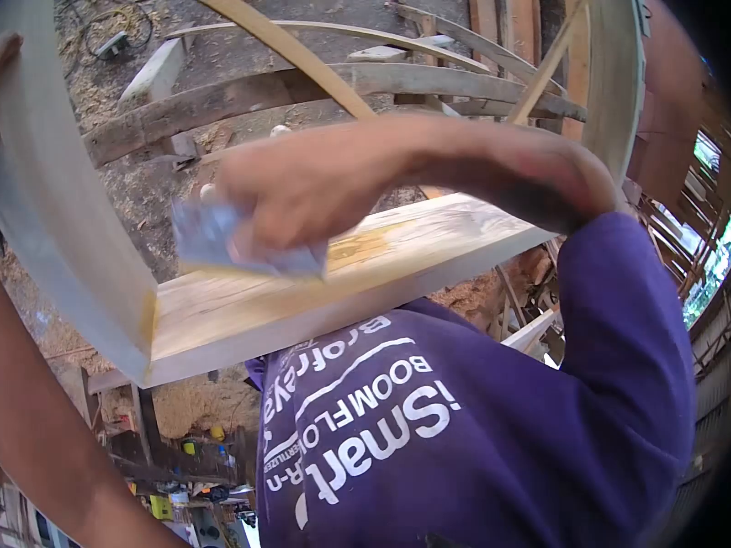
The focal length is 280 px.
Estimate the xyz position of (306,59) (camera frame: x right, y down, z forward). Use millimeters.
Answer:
(-55, -231, 233)

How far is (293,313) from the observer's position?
26.9 cm

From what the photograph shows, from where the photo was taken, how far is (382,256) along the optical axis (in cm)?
31.6

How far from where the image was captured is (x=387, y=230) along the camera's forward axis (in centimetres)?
35.8

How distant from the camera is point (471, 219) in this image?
37.4cm

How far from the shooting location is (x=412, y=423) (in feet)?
0.556

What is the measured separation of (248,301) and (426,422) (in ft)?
0.673

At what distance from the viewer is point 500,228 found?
1.169ft

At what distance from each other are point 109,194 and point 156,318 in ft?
3.286

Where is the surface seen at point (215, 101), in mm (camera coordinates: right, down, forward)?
(-155, -190, 231)

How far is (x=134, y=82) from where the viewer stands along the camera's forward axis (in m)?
0.214

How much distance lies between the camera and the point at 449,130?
4.99 inches

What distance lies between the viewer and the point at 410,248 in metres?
0.327

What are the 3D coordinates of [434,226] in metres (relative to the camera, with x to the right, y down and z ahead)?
(0.092, -0.062, 0.362)
